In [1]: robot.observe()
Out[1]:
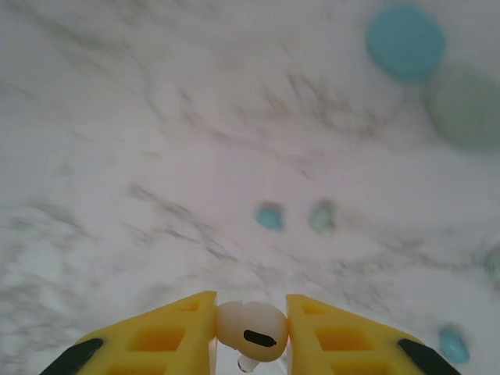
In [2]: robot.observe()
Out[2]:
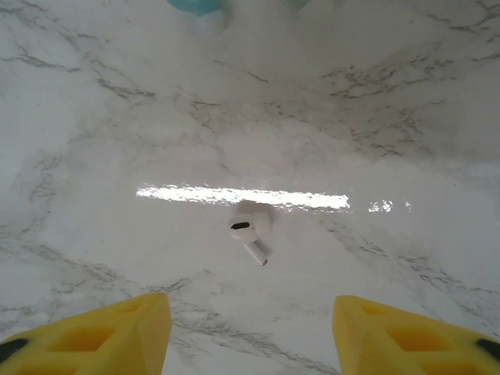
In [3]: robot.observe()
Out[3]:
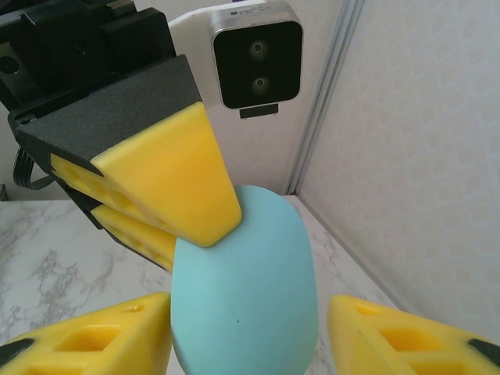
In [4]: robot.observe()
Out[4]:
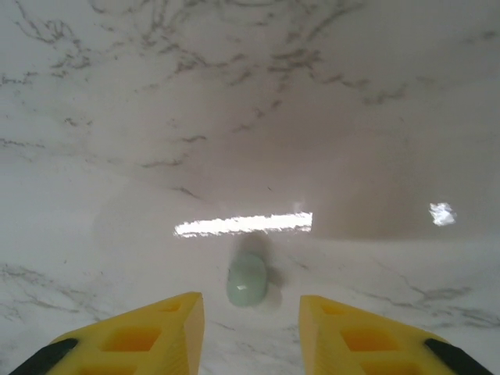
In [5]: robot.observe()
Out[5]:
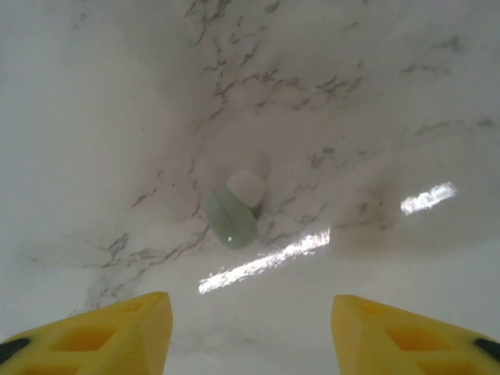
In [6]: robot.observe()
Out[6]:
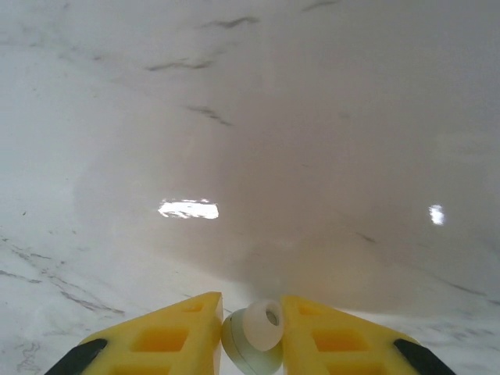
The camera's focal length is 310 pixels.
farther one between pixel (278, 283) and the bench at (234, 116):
pixel (278, 283)
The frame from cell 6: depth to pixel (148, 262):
0.107 meters
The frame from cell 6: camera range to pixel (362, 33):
0.061 meters
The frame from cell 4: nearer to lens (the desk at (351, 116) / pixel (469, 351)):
the desk at (351, 116)
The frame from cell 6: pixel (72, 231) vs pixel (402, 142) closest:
pixel (402, 142)
